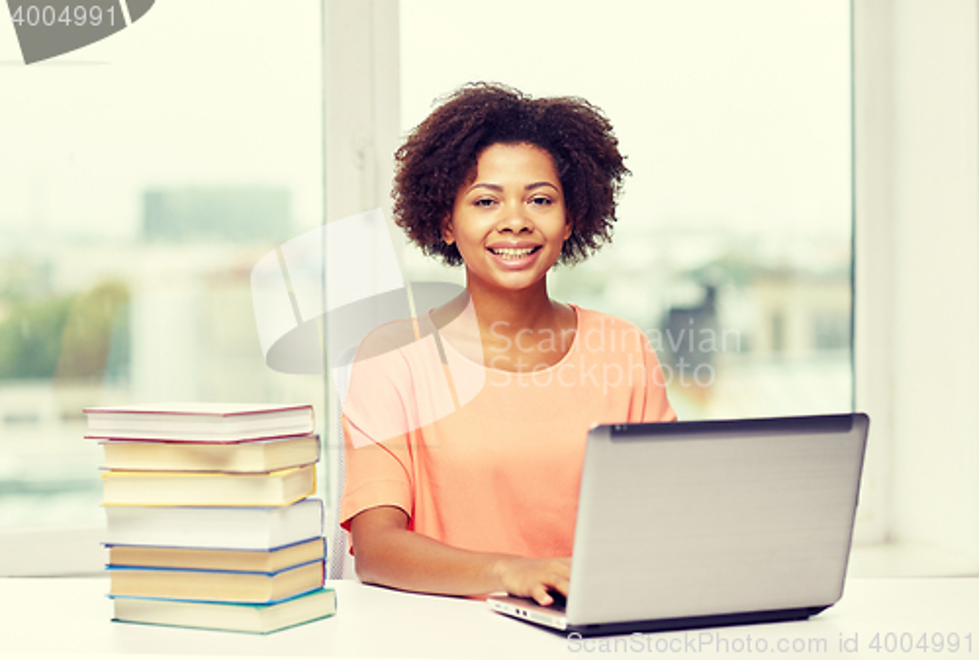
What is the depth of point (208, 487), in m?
2.16
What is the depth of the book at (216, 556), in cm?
216.1
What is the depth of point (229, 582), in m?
2.16
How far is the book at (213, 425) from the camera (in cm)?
216.6
